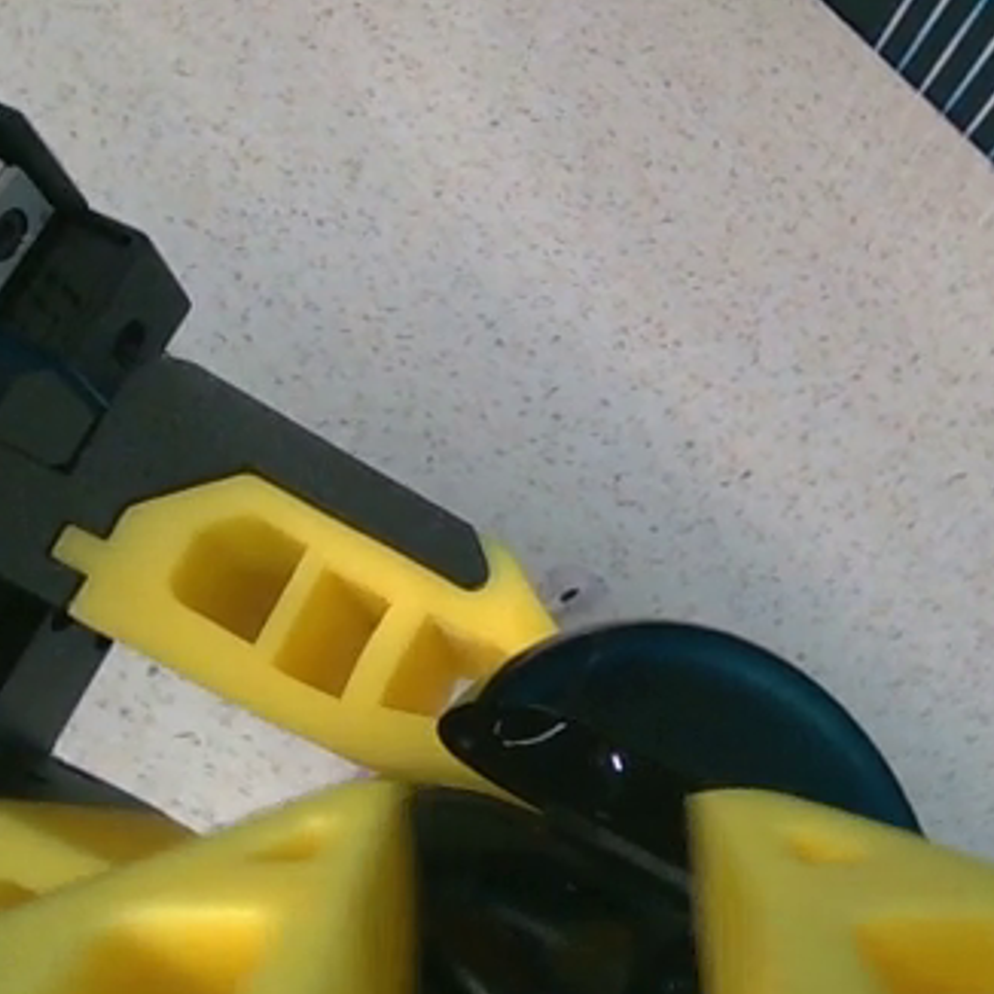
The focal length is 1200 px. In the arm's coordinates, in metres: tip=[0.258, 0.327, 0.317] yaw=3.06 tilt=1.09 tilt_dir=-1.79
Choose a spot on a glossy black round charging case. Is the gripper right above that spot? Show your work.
Glossy black round charging case: at (693, 718)
Going straight down, the gripper lands at: (528, 864)
Offset right in the image ~ 0.010 m
Offset up in the image ~ 0.009 m
Image right, in the arm's axes = (cos(yaw), sin(yaw)) = (cos(3.06), sin(3.06)) = (-0.997, 0.082)
Image up, in the arm's axes = (-sin(yaw), cos(yaw)) = (-0.082, -0.997)
Move = offset right * image right + offset up * image up = 0.010 * (-0.997, 0.082) + 0.009 * (-0.082, -0.997) = (-0.011, -0.008) m
Goal = tip + move = (0.258, 0.327) + (-0.011, -0.008) = (0.247, 0.319) m
Distance to move = sqrt((-0.011)**2 + (-0.008)**2) = 0.014 m
Lined up (within 0.02 m)? 0.014 < 0.02, so yes
